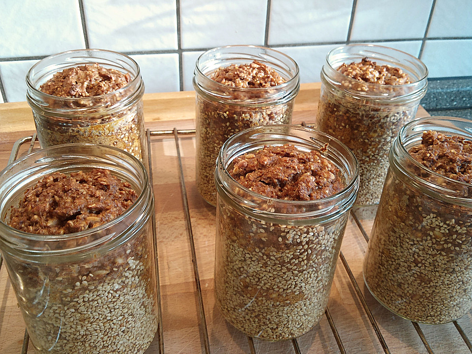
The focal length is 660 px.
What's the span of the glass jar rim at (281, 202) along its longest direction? about 4.2 in
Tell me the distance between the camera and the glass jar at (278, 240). about 18.8 in
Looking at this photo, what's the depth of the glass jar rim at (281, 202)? about 18.3 in
